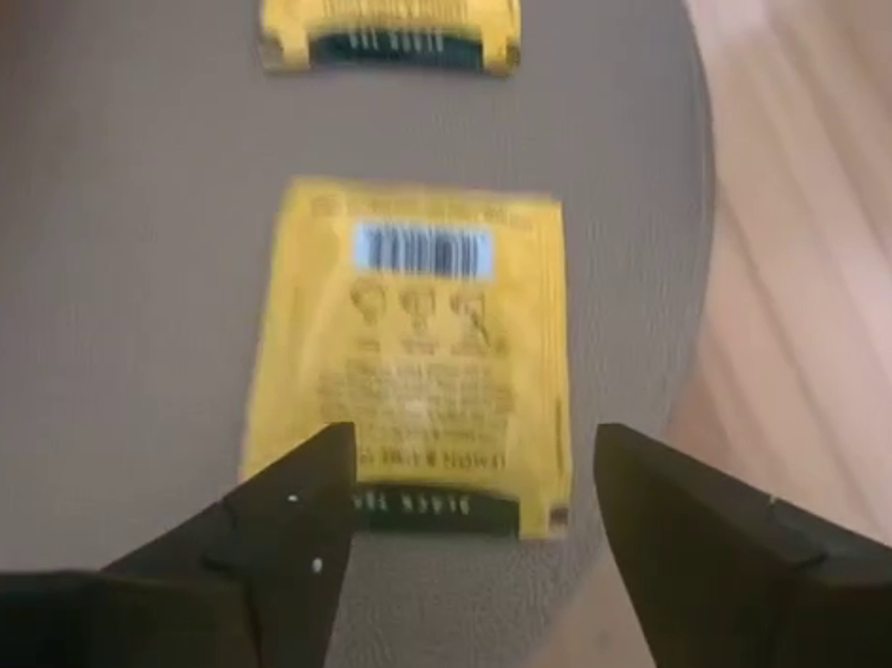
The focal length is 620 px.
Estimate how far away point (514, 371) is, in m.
0.13
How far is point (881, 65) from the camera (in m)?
0.18
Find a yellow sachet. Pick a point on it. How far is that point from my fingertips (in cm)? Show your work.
Where the fingertips would meet: at (484, 448), depth ≈ 10.9 cm
Yellow sachet: at (411, 349), depth ≈ 12.7 cm
Ahead = object depth − fingertip depth = 12.7 − 10.9 = 1.8 cm
Right of the fingertips ≈ -1.3 cm
Down from the fingertips ≈ -1.7 cm
Distance = √(ahead² + right² + down²) = √(1.8² + (-1.3)² + (-1.7)²) = 2.8 cm
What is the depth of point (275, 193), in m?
0.14
